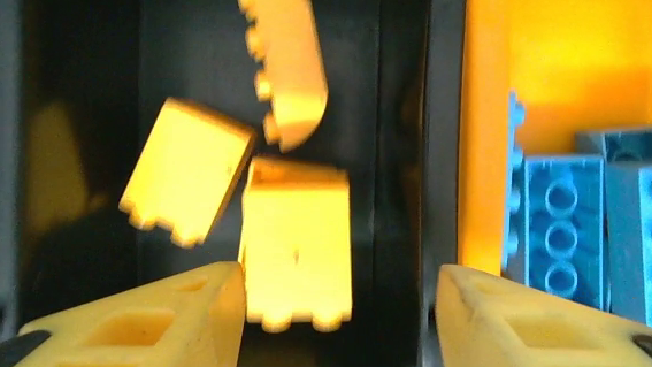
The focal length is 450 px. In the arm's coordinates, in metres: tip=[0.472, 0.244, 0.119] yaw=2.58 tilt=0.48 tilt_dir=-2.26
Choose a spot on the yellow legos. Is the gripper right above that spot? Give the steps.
Yellow legos: pixel (296, 239)
Spot straight below the gripper: (332, 238)
Offset right in the image ≈ -0.011 m
Offset up in the image ≈ -0.001 m
Image right, in the arm's axes = (cos(yaw), sin(yaw)) = (cos(2.58), sin(2.58)) = (-0.846, 0.533)
Image up, in the arm's axes = (-sin(yaw), cos(yaw)) = (-0.533, -0.846)
Move = offset right × image right + offset up × image up = -0.011 × (-0.846, 0.533) + (-0.001) × (-0.533, -0.846) = (0.010, -0.005) m
New position = tip + move = (0.472, 0.244) + (0.010, -0.005) = (0.482, 0.239) m
Distance to move = √(0.010² + (-0.005)²) = 0.011 m
Lined up (within 0.02 m)? 0.011 < 0.02, so yes
